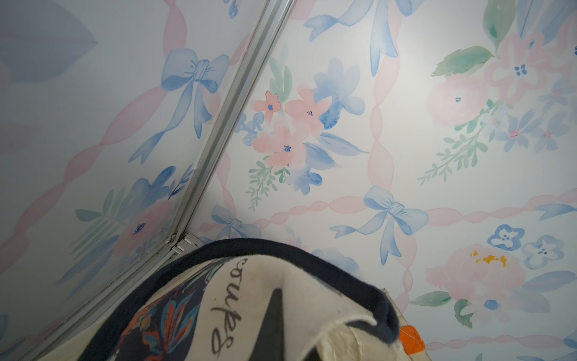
How far would I have to move to get from pixel (392, 277) to pixel (273, 32) in a straight line, in cm? Answer: They're about 56.5 centimetres apart.
How far would I have to move to get from pixel (396, 87) to pixel (60, 291) in a straight line, in cm? Answer: They're about 61.7 centimetres apart.
How far would I have to move to get from pixel (326, 116) to pixel (497, 61) in a straight line, in cm? Answer: They're about 28.6 centimetres apart.
Pixel (433, 25) vs pixel (60, 291): is the first one nearer the camera? Answer: No.
Work out how far pixel (497, 61) is from the camera's viewpoint. I need it in cm. Answer: That's 33.6 centimetres.
If I'm looking through this camera, how far away is pixel (273, 32), in cm? Answer: Somewhere near 35.6 centimetres.
